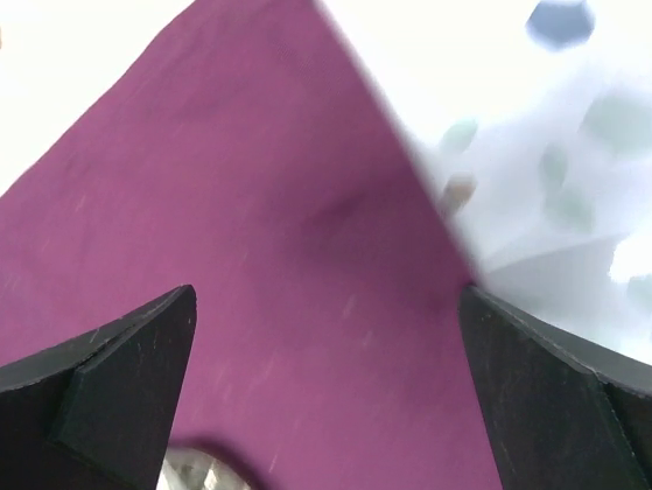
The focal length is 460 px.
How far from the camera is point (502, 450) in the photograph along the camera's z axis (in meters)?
0.114

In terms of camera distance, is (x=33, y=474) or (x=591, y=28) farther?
(x=591, y=28)

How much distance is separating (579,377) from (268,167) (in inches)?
4.72

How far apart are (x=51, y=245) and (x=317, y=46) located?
17.1cm

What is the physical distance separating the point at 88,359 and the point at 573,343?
9.7 cm

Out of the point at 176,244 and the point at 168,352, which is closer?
the point at 168,352

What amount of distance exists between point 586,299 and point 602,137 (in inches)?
1.94

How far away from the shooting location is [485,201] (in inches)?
5.55

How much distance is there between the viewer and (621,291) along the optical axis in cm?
13.5

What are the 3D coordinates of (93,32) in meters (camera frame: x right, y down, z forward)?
(-0.089, -0.082, 0.175)

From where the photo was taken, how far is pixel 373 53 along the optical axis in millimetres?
138

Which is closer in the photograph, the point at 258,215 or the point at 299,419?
the point at 258,215

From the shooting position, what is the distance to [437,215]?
14.8 centimetres

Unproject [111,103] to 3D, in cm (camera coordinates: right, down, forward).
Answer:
(-8.6, -5.7, 18.4)

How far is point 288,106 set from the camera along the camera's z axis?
15.4cm

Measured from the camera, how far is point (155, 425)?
11.6 cm

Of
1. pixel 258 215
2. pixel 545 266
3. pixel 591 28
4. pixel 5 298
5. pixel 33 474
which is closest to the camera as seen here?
pixel 33 474

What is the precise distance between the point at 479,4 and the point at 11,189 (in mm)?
226

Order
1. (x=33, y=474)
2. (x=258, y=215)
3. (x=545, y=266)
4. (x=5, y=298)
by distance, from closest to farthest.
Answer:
(x=33, y=474) < (x=545, y=266) < (x=258, y=215) < (x=5, y=298)

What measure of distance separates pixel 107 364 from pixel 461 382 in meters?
0.122

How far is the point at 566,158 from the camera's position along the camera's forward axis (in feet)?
0.420

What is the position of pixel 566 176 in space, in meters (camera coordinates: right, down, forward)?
(0.069, -0.020, 0.130)

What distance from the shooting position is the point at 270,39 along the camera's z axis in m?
0.149
